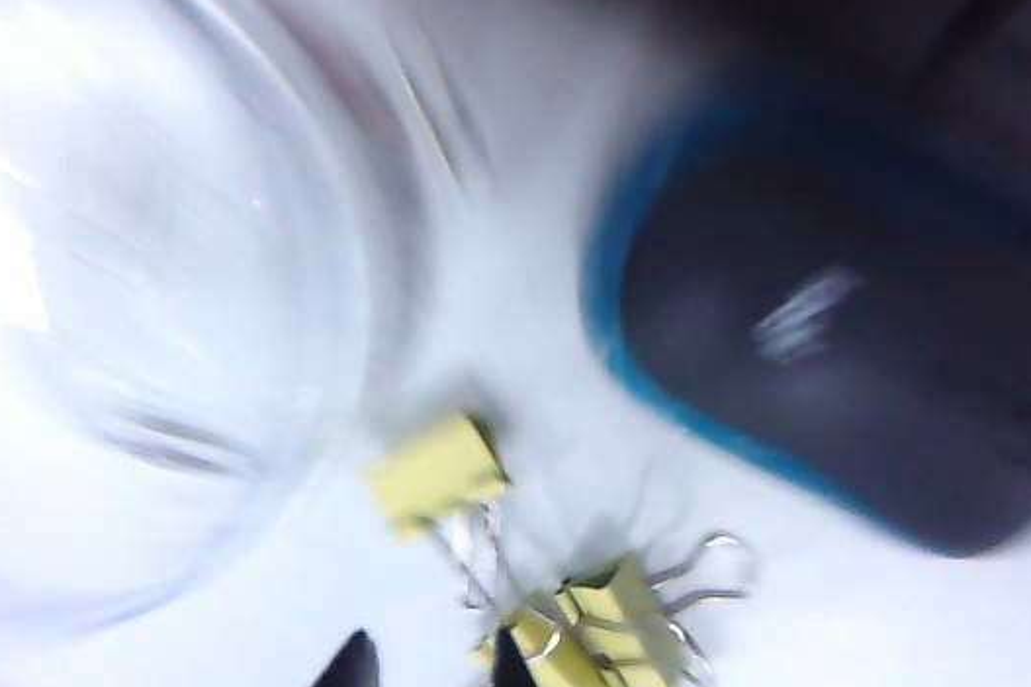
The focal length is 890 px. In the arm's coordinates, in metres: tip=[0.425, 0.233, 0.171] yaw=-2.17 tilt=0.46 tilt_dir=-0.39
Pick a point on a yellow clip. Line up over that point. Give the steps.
Yellow clip: pixel (447, 472)
Going straight down, the gripper lands at: (523, 443)
Error right in the image ≈ -0.015 m
Error up in the image ≈ -0.005 m
Image right, in the arm's axes = (cos(yaw), sin(yaw)) = (cos(-2.17), sin(-2.17)) = (-0.564, -0.826)
Image up, in the arm's axes = (-sin(yaw), cos(yaw)) = (0.826, -0.564)
Move = error right × image right + error up × image up = -0.015 × (-0.564, -0.826) + (-0.005) × (0.826, -0.564) = (0.004, 0.015) m
Goal = tip + move = (0.425, 0.233) + (0.004, 0.015) = (0.429, 0.248) m
Length of the move = √(0.004² + 0.015²) = 0.016 m
Lined up before moving (within 0.02 m)? 0.016 < 0.02, so yes
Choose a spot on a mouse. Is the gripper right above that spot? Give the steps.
Mouse: pixel (851, 316)
Going straight down, the gripper lands at: (523, 443)
Error right in the image ≈ 0.051 m
Error up in the image ≈ 0.032 m
Image right, in the arm's axes = (cos(yaw), sin(yaw)) = (cos(-2.17), sin(-2.17)) = (-0.564, -0.826)
Image up, in the arm's axes = (-sin(yaw), cos(yaw)) = (0.826, -0.564)
Move = error right × image right + error up × image up = 0.051 × (-0.564, -0.826) + 0.032 × (0.826, -0.564) = (-0.002, -0.060) m
Goal = tip + move = (0.425, 0.233) + (-0.002, -0.060) = (0.423, 0.173) m
Length of the move = √((-0.002)² + (-0.060)²) = 0.060 m
Lined up (within 0.02 m)? 0.060 ≥ 0.02, so no
